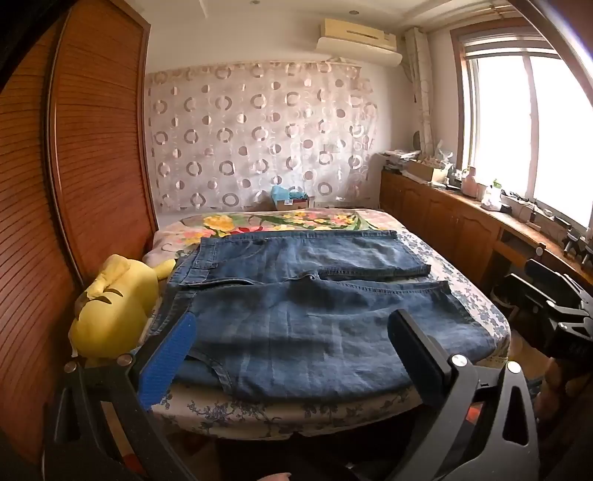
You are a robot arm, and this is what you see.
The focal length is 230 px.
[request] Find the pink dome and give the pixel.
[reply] can't see any pink dome
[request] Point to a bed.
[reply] (x=478, y=296)
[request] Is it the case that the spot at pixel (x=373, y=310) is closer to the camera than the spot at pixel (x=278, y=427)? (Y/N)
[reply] N
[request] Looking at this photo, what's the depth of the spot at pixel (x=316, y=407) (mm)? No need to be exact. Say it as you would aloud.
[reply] two hundred eight millimetres
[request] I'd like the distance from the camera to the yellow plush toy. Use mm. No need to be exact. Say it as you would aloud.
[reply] four hundred twenty millimetres
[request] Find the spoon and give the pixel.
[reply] not visible
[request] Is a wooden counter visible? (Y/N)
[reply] Y
